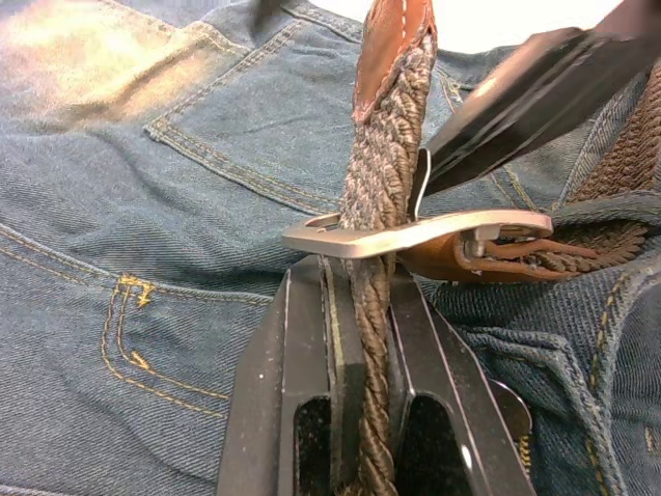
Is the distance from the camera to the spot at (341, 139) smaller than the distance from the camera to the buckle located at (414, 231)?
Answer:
nope
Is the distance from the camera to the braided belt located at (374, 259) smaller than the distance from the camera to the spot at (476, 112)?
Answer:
yep
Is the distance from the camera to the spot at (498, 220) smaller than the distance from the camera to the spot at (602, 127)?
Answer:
yep
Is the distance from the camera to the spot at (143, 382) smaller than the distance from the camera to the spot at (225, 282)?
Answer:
yep
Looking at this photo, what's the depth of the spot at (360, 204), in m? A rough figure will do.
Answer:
about 0.08 metres
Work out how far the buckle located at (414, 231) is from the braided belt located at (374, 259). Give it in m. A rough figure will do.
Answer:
about 0.01 metres
